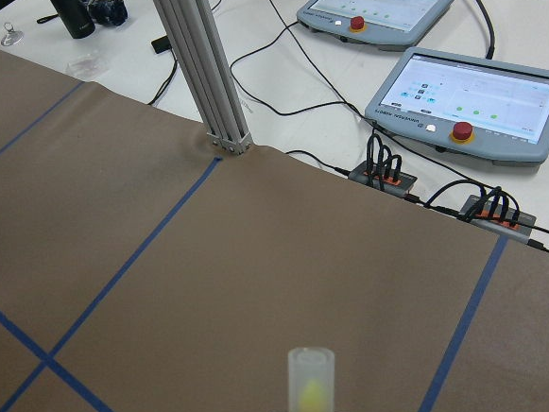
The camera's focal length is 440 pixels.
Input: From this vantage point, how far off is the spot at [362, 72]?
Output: The depth at the spot at [362, 72] is 35.1 inches.
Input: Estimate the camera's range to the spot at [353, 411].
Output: From the lens, the spot at [353, 411] is about 17.1 inches away.
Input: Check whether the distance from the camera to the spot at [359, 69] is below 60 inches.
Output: yes
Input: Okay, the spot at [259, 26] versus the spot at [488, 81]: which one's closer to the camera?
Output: Comparing the spot at [259, 26] with the spot at [488, 81], the nearer to the camera is the spot at [488, 81].
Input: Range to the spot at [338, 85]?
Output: The spot at [338, 85] is at a depth of 34.7 inches.
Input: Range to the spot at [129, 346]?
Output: The z-distance from the camera to the spot at [129, 346] is 20.5 inches.
